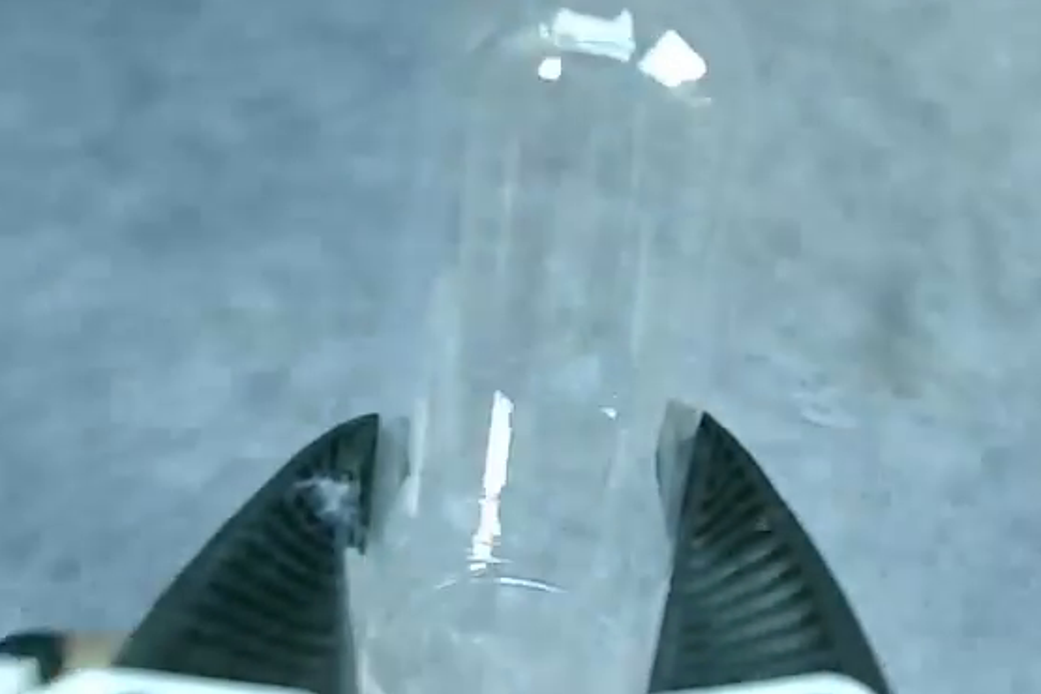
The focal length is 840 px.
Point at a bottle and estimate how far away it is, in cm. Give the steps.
Position in the image: (595, 353)
Opposite edges: (449, 264), (708, 303)
Span in the image = sqrt((708 - 449)**2 + (303 - 264)**2) = 262 px
Real span ~ 6.3 cm
Distance from the camera = focal length * real span / span in the image = 840 * 6.3 / 262 = 20.2 cm
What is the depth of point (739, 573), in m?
0.09
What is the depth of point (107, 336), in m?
0.18
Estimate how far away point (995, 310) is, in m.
0.21
